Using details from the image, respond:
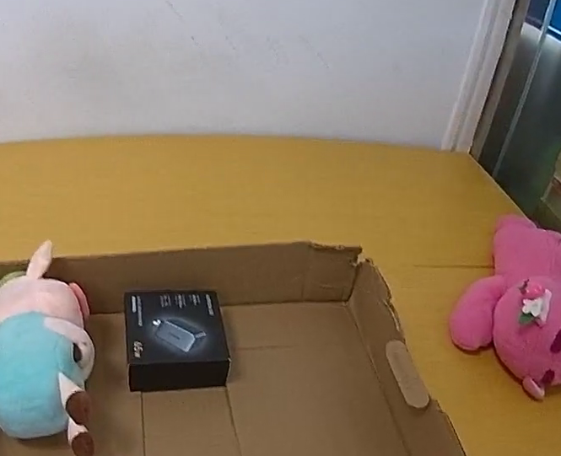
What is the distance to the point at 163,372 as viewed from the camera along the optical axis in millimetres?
451

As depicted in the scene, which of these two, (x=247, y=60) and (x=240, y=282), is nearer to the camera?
(x=240, y=282)

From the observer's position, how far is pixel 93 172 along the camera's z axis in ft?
2.60

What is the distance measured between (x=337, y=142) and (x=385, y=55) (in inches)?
7.84

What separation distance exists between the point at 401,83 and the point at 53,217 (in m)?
0.67

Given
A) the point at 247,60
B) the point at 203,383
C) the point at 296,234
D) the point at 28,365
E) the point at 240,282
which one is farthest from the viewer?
the point at 247,60

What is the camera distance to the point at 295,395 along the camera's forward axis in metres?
0.49

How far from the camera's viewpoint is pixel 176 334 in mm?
474

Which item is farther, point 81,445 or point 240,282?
point 240,282

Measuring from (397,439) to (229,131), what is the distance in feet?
2.14

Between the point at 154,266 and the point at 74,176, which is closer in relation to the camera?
the point at 154,266

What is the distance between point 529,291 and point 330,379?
24.3 centimetres

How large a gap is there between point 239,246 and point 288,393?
0.16 metres

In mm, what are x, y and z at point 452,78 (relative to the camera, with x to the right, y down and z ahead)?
(346, -310, 979)

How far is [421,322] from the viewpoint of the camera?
61.7 centimetres

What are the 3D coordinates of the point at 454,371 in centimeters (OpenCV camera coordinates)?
(20.3, 15.8, 55.6)

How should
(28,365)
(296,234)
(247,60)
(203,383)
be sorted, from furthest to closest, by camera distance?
(247,60)
(296,234)
(203,383)
(28,365)

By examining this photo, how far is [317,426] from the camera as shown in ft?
1.51

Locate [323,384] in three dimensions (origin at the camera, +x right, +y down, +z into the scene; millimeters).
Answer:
(45, 157, 504)

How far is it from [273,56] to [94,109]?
1.061ft

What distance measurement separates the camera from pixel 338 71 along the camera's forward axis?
92.3cm

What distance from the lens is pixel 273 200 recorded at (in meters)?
0.79

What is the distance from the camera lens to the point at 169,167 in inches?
32.81
